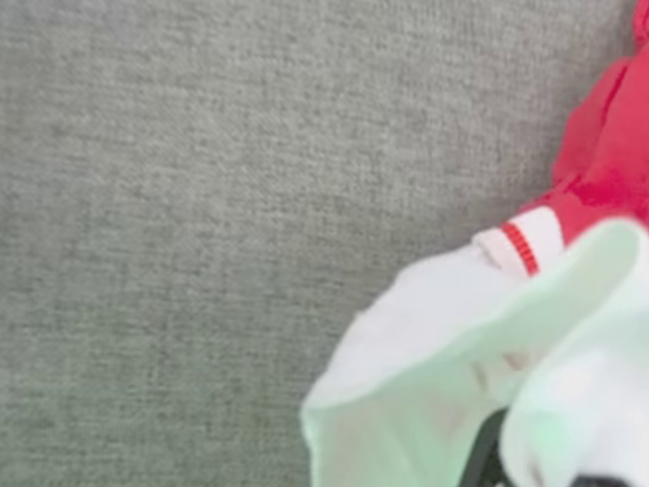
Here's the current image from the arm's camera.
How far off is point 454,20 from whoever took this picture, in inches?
6.3 in.

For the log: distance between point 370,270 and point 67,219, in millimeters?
48 mm.

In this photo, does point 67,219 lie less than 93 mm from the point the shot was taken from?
No.

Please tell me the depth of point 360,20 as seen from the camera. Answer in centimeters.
15.8 cm.

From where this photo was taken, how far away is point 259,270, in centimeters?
14.3 cm.

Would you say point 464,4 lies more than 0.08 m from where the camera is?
Yes.

